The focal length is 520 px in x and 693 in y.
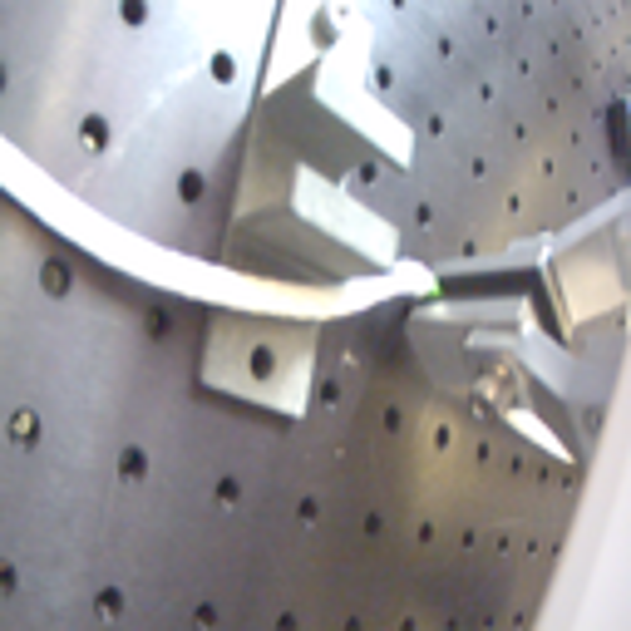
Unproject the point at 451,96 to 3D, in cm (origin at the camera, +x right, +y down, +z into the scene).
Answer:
(4.4, -5.7, 16.5)

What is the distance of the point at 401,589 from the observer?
0.501ft

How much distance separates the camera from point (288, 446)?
0.419ft

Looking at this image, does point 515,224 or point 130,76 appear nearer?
point 130,76

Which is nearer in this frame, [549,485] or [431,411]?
[431,411]

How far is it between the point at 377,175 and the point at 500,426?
8.7 centimetres

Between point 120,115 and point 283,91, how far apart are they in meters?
0.036

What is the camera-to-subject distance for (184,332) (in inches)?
4.38

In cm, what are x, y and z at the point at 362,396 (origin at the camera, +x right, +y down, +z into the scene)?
(1.2, 1.6, 14.2)

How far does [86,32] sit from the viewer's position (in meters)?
0.096

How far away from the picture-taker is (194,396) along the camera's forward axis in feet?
0.370

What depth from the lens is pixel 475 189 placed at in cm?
17.3

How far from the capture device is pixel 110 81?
0.328 ft

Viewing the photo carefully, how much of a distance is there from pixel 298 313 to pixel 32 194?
61 millimetres

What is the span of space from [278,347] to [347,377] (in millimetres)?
25

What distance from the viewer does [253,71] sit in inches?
4.75

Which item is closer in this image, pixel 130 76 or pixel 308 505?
pixel 130 76
